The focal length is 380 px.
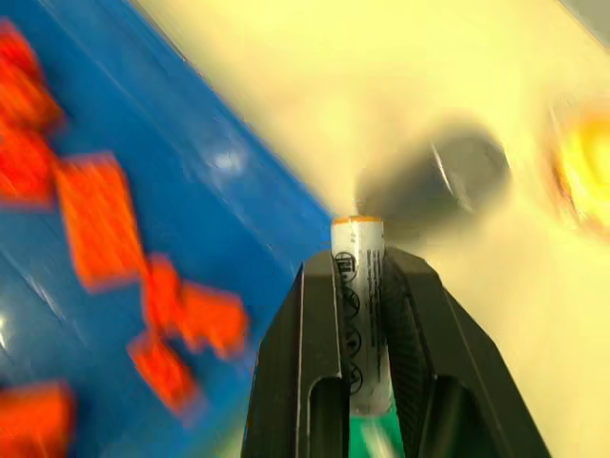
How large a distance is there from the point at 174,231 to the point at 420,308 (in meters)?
0.164

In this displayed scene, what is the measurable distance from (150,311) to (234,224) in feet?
0.212

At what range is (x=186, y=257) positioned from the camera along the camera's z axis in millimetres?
201

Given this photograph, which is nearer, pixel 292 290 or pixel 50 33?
pixel 292 290

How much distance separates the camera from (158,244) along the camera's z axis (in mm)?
198

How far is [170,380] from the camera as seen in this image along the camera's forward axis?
0.580ft

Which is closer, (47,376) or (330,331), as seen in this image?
(330,331)

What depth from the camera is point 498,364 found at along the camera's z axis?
0.061 metres

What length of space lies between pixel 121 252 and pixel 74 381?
0.204 feet

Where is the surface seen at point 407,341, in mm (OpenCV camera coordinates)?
(19, 20, 68)

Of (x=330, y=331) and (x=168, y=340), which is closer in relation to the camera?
(x=330, y=331)

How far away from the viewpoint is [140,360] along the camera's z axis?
0.177 meters

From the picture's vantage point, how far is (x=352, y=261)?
3.49 inches

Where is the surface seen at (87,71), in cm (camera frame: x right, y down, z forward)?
(-12.2, -9.0, 21.3)

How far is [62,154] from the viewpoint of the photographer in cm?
19.7

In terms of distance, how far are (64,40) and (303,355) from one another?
242 mm

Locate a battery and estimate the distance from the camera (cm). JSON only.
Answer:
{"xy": [358, 315], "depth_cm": 8.7}

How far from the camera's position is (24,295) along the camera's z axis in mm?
174
